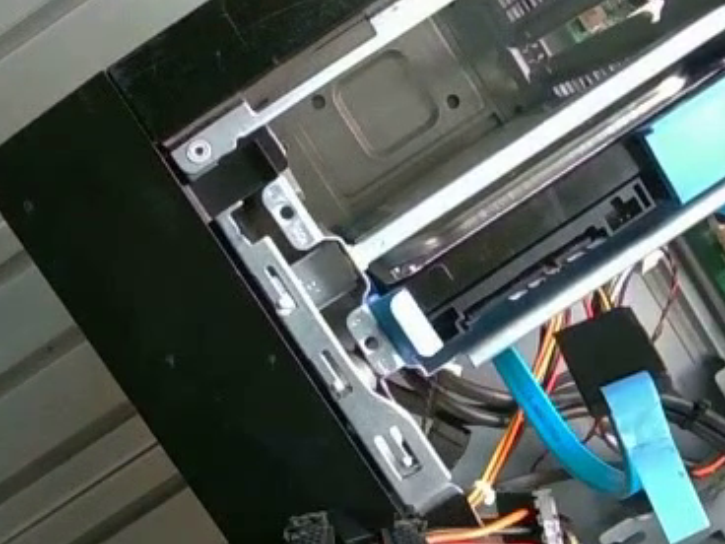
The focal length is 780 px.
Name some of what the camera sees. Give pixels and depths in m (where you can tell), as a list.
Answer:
- disk (548, 241): 0.192 m
- blue flat cable (649, 464)

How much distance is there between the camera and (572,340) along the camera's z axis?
0.139m

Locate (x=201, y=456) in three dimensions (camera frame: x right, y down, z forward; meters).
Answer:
(-0.035, 0.040, 0.166)

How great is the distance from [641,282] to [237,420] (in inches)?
9.53

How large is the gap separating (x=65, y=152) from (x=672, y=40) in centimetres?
14.3

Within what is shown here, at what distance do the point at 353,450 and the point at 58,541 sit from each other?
0.233m

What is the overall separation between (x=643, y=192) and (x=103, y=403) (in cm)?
24.4

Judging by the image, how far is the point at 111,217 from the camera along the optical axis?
159mm

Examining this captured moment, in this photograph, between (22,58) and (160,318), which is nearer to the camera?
(160,318)

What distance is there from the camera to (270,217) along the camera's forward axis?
0.178 meters

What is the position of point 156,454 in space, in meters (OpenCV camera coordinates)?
(-0.092, 0.081, 0.343)

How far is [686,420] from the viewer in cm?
30.4

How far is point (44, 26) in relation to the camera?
31.8cm

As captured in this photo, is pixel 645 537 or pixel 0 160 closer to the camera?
pixel 0 160

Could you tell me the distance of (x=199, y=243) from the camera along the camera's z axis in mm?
161

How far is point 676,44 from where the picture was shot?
191 mm

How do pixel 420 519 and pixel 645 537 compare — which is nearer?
pixel 420 519

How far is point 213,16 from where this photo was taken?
156 millimetres
